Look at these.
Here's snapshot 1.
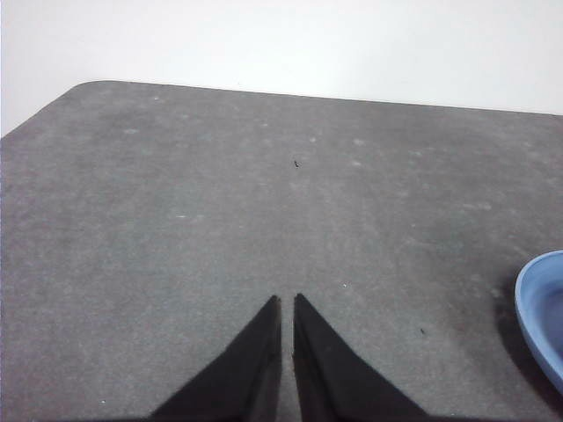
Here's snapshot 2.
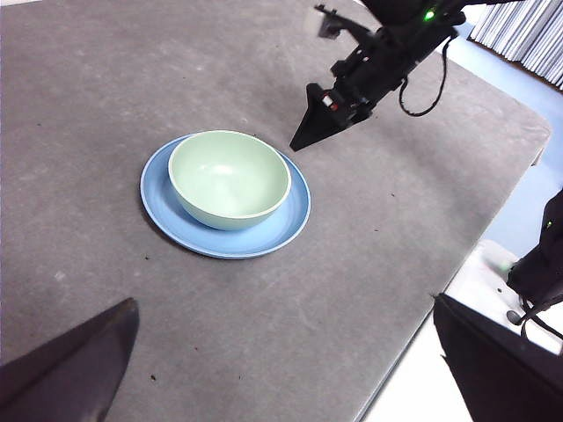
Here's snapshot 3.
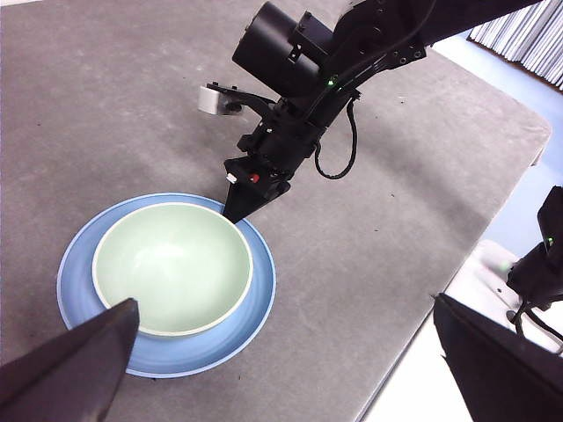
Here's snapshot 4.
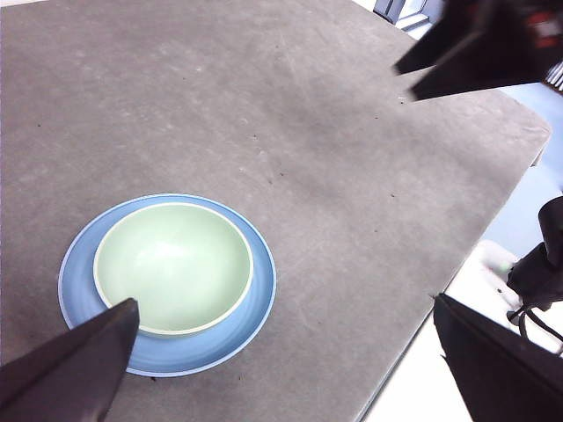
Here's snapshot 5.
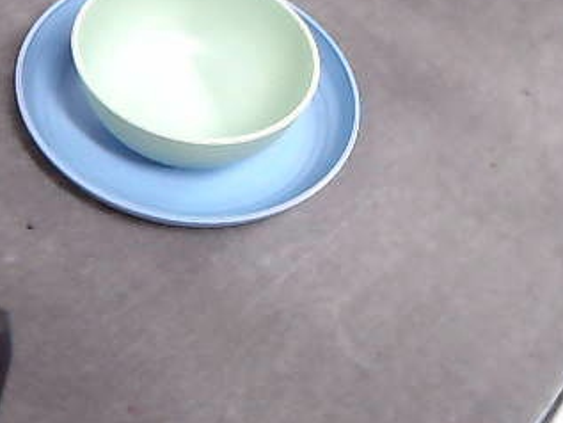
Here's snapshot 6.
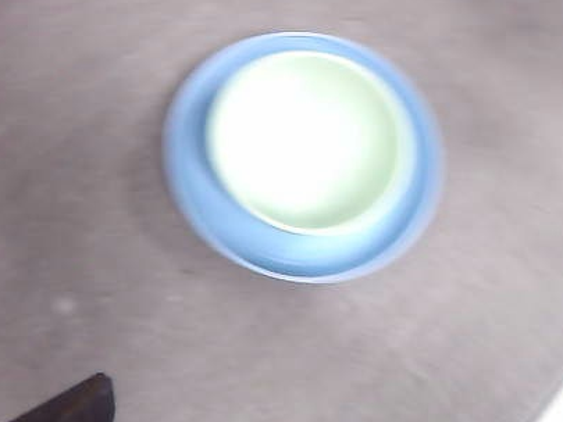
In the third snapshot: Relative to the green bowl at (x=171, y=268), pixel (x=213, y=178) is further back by 9.8 cm.
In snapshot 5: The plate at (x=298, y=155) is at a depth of 48.0 cm.
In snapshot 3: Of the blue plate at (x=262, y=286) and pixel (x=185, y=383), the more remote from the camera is the blue plate at (x=262, y=286).
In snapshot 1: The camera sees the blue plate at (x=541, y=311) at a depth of 30.1 cm.
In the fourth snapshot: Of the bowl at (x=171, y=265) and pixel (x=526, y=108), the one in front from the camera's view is the bowl at (x=171, y=265).
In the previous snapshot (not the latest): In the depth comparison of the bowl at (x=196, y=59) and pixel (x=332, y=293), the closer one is pixel (x=332, y=293).
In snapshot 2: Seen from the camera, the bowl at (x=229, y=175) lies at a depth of 51.3 cm.
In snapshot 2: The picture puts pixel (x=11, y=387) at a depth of 7.5 cm.
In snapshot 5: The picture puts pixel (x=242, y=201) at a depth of 45.4 cm.
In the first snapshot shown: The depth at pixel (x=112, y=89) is 66.0 cm.
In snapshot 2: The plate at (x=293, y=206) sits 50.1 cm from the camera.
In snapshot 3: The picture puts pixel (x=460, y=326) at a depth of 10.3 cm.
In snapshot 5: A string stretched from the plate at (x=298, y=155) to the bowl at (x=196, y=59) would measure 9.4 cm.
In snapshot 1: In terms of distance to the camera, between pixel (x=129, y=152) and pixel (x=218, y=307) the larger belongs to pixel (x=129, y=152).
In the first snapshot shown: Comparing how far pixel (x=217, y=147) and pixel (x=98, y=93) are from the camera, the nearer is pixel (x=217, y=147).
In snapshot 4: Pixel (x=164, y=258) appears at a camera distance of 41.8 cm.
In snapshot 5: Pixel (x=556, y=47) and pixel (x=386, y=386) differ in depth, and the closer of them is pixel (x=386, y=386).
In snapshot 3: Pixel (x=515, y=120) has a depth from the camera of 81.8 cm.
